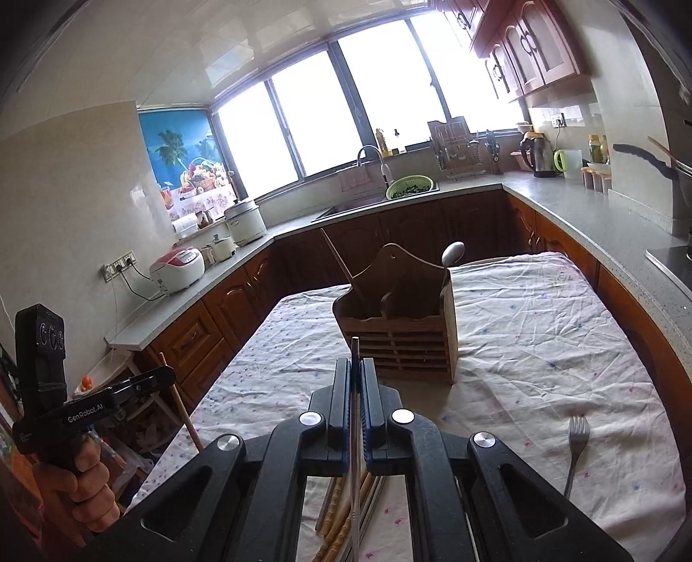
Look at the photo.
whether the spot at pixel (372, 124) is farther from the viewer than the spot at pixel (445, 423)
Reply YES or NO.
YES.
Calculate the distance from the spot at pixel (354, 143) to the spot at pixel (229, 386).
About 6.7 ft.
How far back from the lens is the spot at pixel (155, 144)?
About 4.6 ft.
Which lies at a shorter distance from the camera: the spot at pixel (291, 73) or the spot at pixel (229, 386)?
The spot at pixel (229, 386).
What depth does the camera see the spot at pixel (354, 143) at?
About 6.3 ft.
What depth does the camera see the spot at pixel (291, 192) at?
About 6.9 ft.
